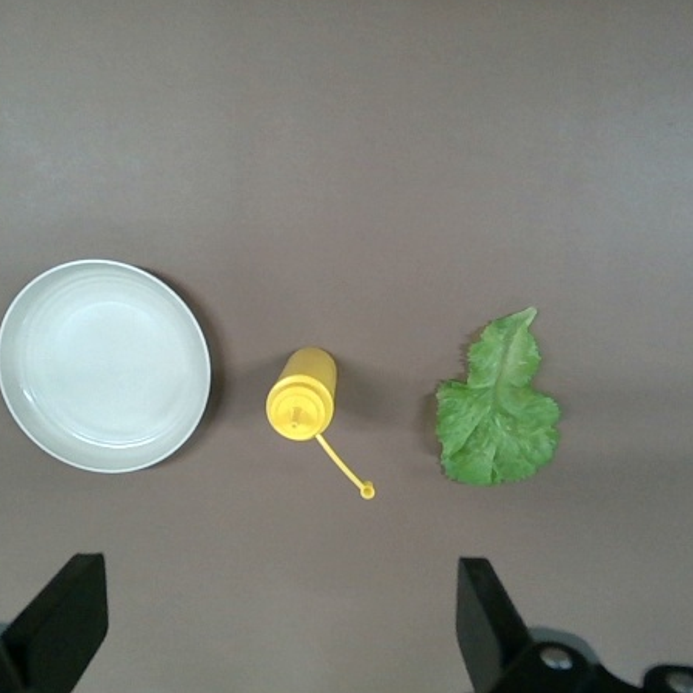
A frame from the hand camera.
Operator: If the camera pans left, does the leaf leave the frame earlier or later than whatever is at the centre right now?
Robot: Earlier
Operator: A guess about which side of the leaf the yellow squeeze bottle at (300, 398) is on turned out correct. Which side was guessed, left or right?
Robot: Left
